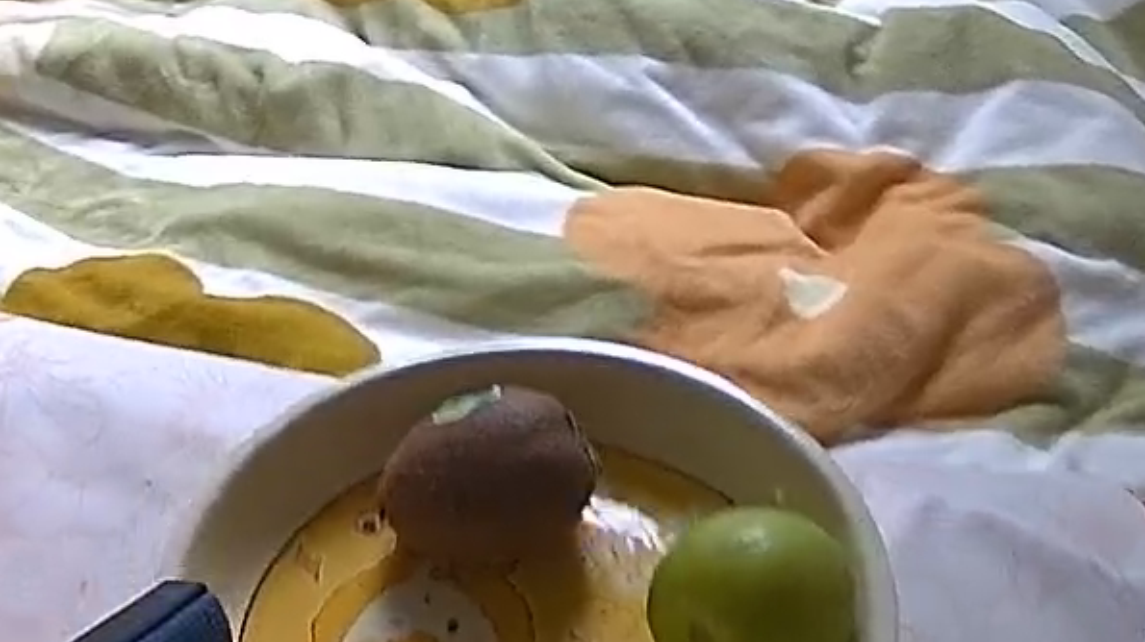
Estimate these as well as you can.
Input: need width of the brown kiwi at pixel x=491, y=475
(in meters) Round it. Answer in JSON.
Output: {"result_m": 0.06}
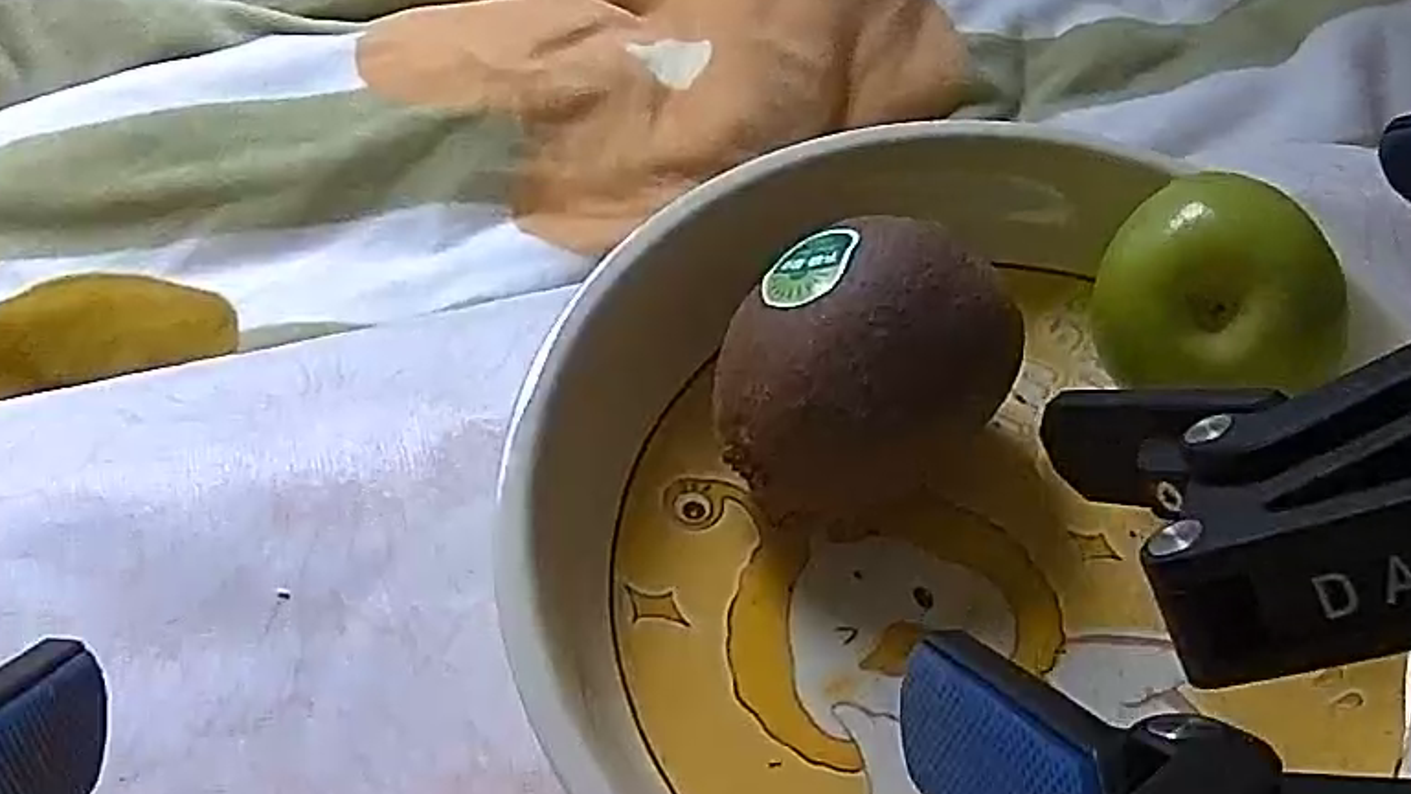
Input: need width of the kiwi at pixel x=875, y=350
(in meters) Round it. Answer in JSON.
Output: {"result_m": 0.06}
